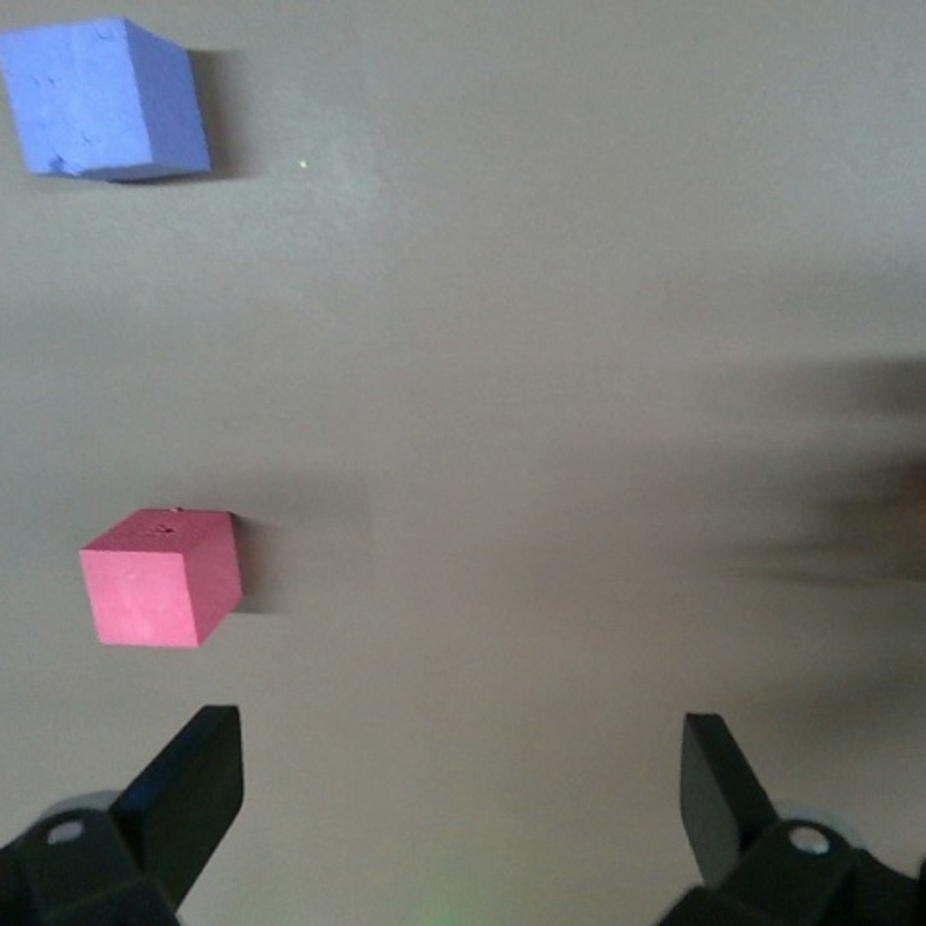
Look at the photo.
If someone blew on the pinkish-red cube seen at 163,579 from the side facing the middle of the photo, which way would it drift in the image, right or left?
left
If you stood in front of the camera looking at it, would the purple-blue cube seen at 103,87 be on your right?
yes
Would the right arm have the shorter reach to the pinkish-red cube seen at 163,579, if arms stood at the photo's left and right edges?
no
